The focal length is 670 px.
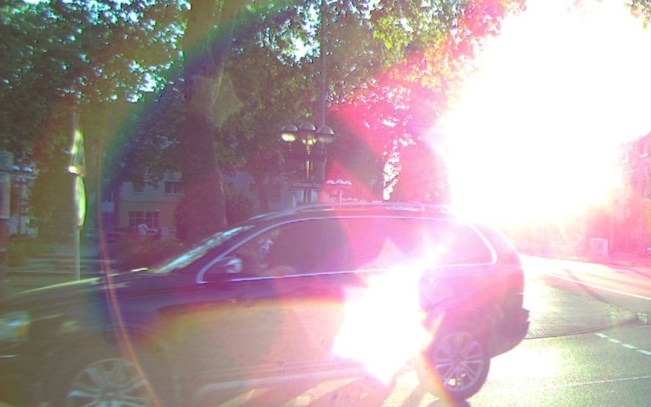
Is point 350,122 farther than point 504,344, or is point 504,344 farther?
point 350,122

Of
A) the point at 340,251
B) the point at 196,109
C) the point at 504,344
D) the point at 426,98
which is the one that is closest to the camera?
the point at 504,344

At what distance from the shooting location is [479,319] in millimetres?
6070

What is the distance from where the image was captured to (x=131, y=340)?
517 cm

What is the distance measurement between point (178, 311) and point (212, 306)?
0.79 feet

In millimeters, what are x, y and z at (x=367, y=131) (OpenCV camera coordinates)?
(3318, -5202, 51273)

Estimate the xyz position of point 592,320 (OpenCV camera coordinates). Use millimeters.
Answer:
(4904, 2077, 11645)

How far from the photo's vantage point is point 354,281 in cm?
590

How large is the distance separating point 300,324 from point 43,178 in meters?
64.2

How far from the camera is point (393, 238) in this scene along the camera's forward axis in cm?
609

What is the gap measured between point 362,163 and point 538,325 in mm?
42617

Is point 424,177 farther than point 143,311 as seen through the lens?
Yes

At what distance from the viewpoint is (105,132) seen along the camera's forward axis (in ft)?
179

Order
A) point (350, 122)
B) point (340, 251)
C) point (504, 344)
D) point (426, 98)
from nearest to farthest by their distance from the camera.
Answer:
point (504, 344), point (340, 251), point (350, 122), point (426, 98)

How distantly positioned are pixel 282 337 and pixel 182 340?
77 cm

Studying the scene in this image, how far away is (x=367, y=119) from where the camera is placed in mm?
50613

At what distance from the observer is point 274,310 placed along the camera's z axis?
17.8ft

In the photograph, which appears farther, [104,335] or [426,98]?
[426,98]

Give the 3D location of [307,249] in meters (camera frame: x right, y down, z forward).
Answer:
(-0.14, 0.39, 5.87)

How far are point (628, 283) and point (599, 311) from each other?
983 centimetres

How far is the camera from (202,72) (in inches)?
559

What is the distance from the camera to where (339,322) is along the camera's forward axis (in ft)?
18.4

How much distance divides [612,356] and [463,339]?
3.42m
